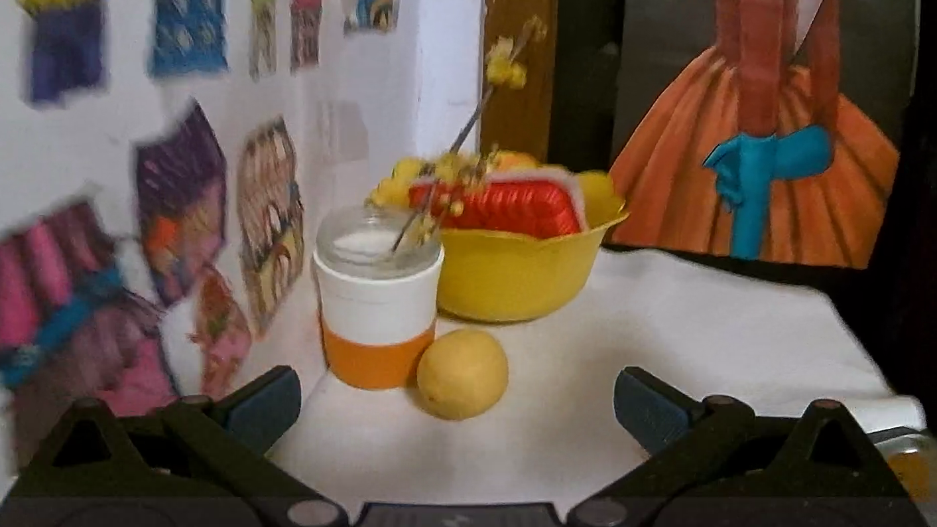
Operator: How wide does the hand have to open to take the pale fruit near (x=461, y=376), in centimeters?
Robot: 5.8 centimeters
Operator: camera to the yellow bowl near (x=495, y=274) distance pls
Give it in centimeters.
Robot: 35.7 centimeters
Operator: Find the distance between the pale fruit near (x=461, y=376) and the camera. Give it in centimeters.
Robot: 29.1 centimeters
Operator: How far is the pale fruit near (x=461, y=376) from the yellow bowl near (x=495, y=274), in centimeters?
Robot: 9.2 centimeters
